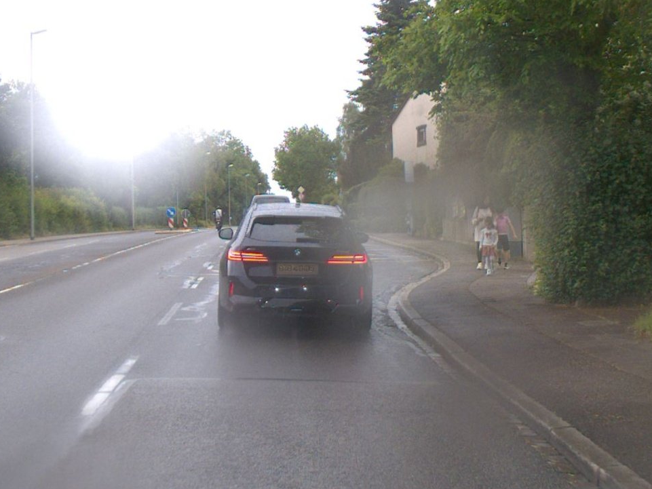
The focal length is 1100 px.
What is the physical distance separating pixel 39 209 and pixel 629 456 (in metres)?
56.8

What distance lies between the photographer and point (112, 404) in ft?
27.5

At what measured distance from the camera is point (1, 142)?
179 feet

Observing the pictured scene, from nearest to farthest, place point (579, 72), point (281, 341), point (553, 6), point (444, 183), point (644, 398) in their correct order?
point (644, 398) → point (281, 341) → point (553, 6) → point (579, 72) → point (444, 183)

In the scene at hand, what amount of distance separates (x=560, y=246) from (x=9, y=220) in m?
43.4

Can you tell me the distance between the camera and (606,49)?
15437mm

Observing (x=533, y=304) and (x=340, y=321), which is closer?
(x=340, y=321)

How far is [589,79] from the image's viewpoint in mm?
16093

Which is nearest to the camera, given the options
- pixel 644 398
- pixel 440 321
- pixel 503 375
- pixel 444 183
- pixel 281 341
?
pixel 644 398

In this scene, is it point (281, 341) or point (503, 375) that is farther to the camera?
point (281, 341)

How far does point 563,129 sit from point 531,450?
28.2 ft

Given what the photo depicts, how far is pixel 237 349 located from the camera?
477 inches

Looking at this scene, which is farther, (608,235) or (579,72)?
(579,72)

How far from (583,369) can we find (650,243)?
5.45 metres

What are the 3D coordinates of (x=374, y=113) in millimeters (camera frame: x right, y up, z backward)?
(3514, 8935, -78386)

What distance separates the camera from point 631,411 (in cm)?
779

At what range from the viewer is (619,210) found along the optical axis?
14.7m

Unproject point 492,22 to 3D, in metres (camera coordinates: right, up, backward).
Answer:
(2.15, 2.74, -14.13)

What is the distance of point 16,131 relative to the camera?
54.6 metres

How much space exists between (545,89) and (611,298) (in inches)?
115

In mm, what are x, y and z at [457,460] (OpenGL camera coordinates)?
(805, -1260, -6787)

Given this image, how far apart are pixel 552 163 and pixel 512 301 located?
2.18 metres

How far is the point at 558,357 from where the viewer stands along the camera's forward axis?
10.5 m
